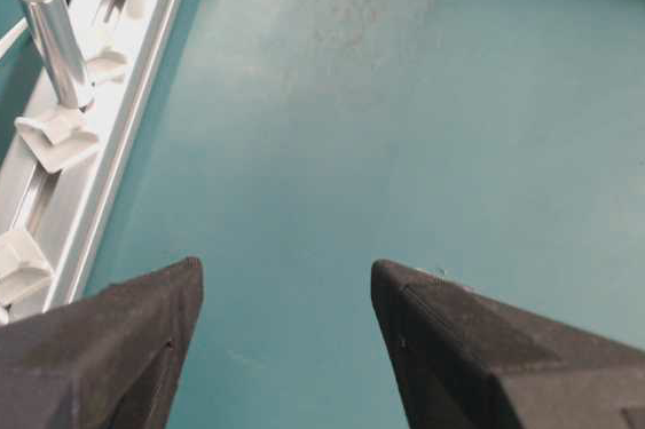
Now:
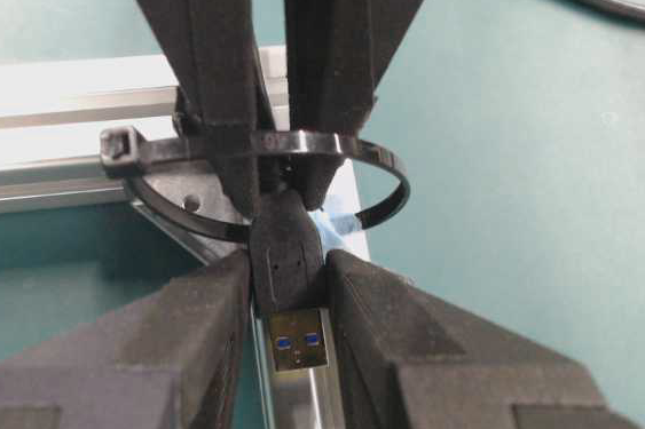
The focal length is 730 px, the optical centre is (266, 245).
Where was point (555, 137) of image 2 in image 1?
out of view
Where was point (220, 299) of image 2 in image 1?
on the gripper
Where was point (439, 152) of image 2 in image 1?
out of view
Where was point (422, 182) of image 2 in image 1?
out of view
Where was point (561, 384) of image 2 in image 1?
on the gripper
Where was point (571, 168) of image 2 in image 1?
out of view
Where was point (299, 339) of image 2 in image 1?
out of view
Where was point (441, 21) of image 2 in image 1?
out of view
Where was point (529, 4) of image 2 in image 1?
out of view
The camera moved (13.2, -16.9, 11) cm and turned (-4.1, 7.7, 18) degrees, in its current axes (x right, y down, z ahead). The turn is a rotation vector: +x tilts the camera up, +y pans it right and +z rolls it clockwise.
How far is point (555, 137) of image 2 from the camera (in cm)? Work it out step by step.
Match in image 1: out of view, so can't triangulate
Depth ≈ 22.8 cm
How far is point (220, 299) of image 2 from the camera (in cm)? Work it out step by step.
Match in image 1: it moves with the camera, so can't triangulate
Depth ≈ 11.1 cm
